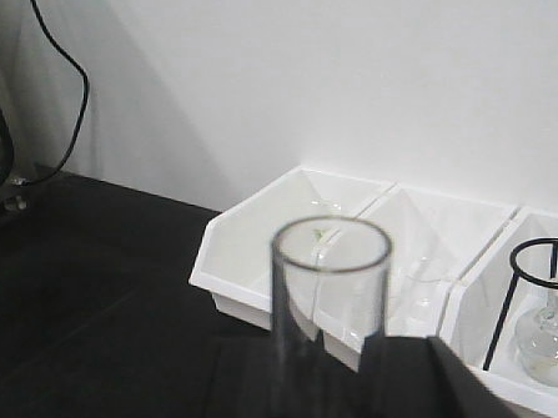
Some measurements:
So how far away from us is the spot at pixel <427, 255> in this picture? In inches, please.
The depth is 30.7 in.
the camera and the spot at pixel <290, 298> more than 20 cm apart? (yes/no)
No.
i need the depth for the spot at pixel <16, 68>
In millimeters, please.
Maybe 1228 mm.
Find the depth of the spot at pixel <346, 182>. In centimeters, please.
That's 82.4 cm.
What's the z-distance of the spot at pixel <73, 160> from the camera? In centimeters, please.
Looks like 125.3 cm.
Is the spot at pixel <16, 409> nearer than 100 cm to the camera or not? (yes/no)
Yes.
